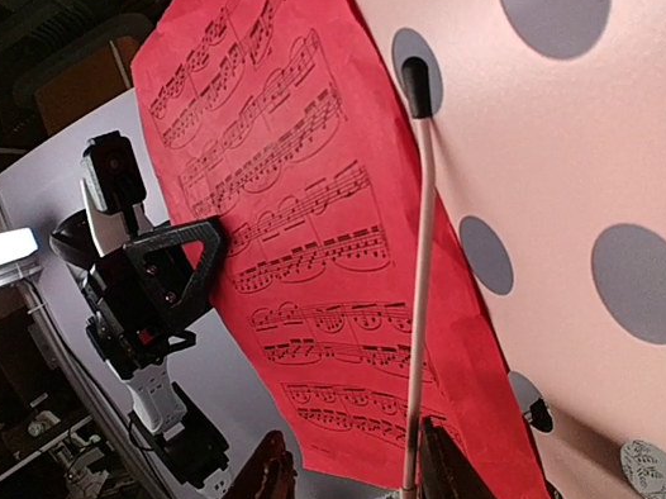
The gripper is lined up with the paper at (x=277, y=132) once it moves 28 mm to the left and 51 mm up.
Along the tool axis, the paper sits beyond the tool tip by 98 mm.
